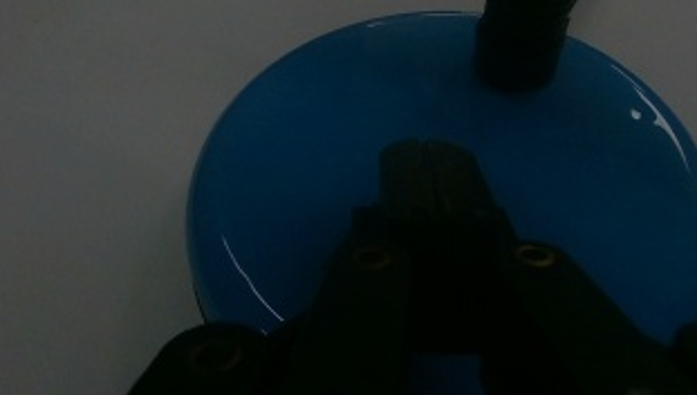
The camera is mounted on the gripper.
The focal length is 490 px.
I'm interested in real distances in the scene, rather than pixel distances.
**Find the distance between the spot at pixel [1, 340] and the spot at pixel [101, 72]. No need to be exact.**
~4 inches

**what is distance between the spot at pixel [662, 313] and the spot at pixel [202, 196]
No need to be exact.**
~4 inches

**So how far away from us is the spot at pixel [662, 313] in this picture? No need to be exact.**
~4 inches

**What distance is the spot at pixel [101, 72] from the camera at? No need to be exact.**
~8 inches

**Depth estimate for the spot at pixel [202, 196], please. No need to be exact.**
~5 inches

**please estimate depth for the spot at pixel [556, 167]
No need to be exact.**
~5 inches

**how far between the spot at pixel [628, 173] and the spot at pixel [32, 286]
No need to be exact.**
~6 inches

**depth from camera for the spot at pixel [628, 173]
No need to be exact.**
~5 inches

